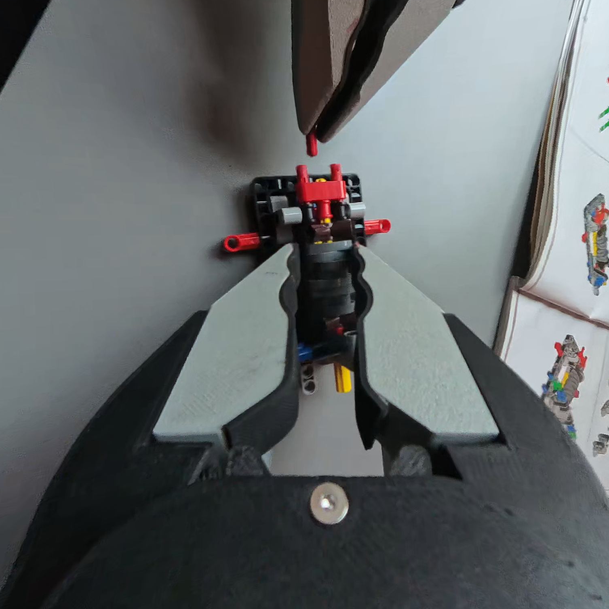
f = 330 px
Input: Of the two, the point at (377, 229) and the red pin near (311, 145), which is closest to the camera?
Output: The red pin near (311, 145) is closer to the camera.
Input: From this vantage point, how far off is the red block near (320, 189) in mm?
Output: I'd estimate 139 millimetres.
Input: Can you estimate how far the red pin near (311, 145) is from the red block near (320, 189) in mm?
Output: That's roughly 18 millimetres.
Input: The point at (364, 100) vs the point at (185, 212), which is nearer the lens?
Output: Should be the point at (364, 100).
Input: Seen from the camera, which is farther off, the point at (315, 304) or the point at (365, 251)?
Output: Looks like the point at (315, 304).
